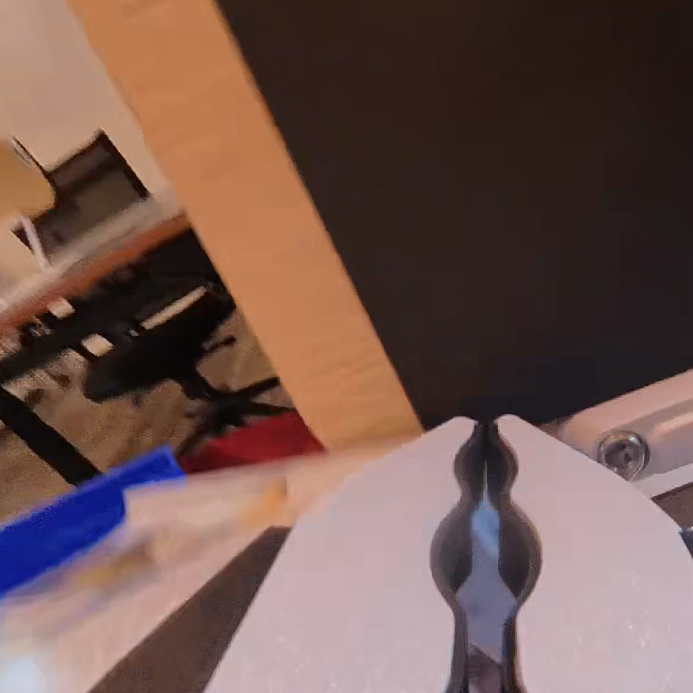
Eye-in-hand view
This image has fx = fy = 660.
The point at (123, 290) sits one hundred sixty-seven centimetres from the camera.
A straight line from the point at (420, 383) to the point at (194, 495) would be eight centimetres long.
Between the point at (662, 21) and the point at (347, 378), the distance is ten centimetres.
